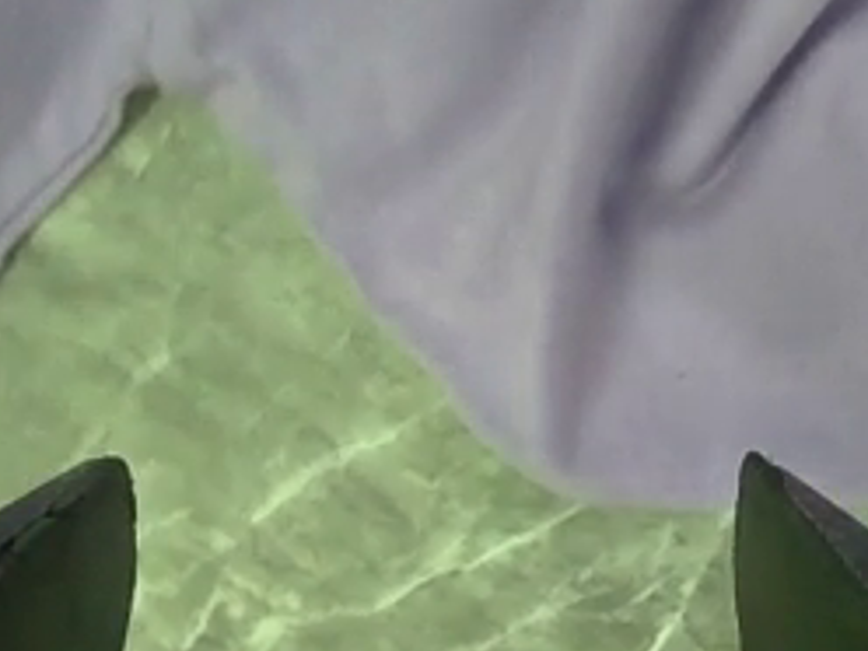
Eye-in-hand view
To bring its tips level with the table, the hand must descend nine centimetres.
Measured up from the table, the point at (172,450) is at zero centimetres.
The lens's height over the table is twenty-two centimetres.
